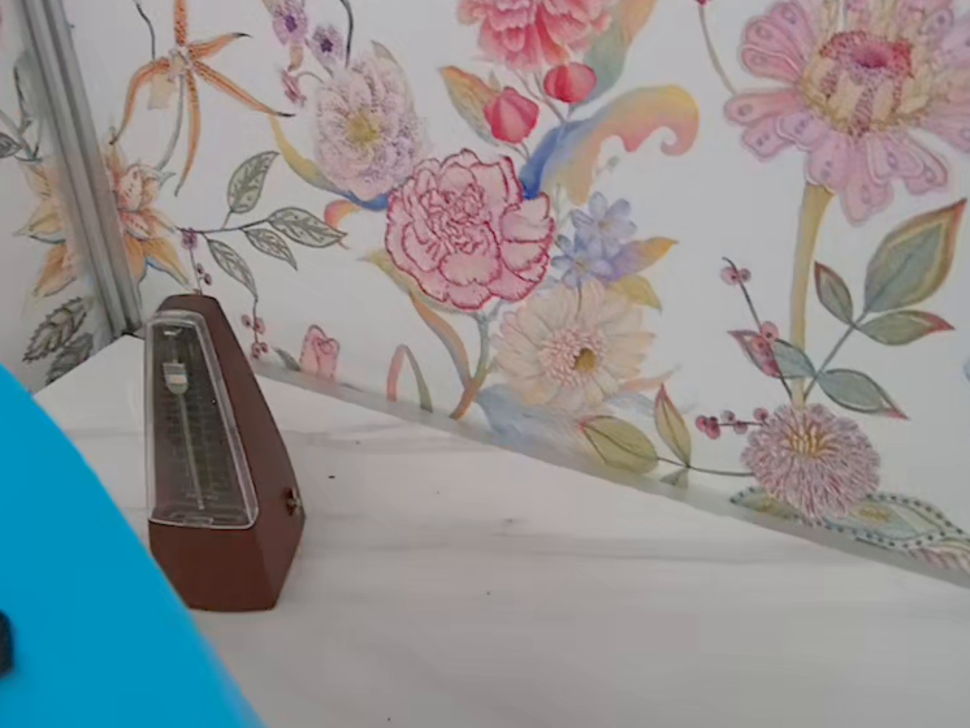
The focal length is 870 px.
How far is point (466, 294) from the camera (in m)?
0.752
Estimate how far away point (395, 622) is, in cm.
59.4
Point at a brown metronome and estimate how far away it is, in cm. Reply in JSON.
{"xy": [215, 477], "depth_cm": 58.3}
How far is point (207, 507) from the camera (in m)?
0.592
